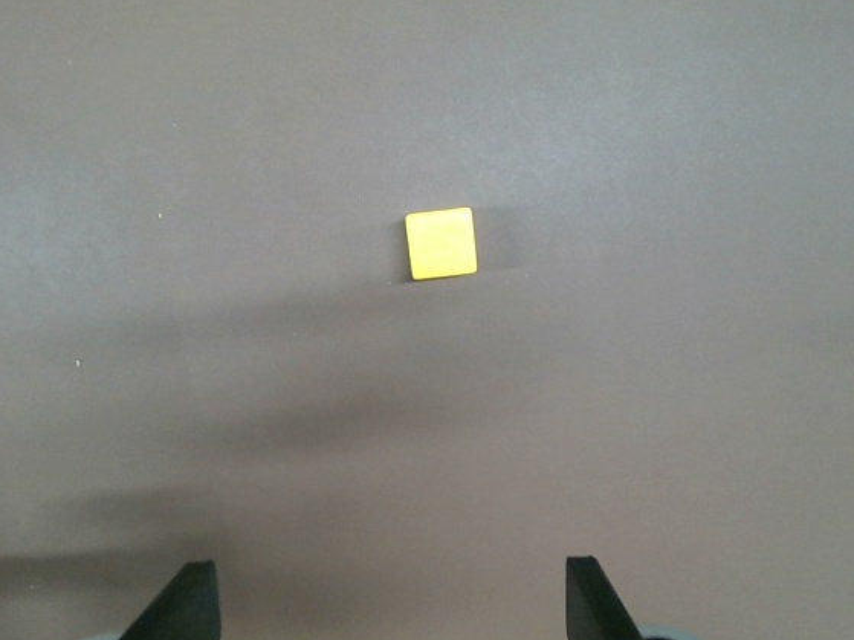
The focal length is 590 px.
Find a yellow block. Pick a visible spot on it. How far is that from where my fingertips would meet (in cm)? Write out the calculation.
Where the fingertips would meet: at (392, 568), depth ≈ 16.4 cm
Yellow block: at (439, 235), depth ≈ 45.2 cm
Ahead = object depth − fingertip depth = 45.2 − 16.4 = 28.8 cm
Right of the fingertips ≈ 1.7 cm
Down from the fingertips ≈ -15.0 cm
Distance = √(ahead² + right² + down²) = √(28.8² + 1.7² + (-15.0)²) = 32.5 cm
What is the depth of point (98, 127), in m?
0.47
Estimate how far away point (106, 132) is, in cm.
47.6
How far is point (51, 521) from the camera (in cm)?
55.5
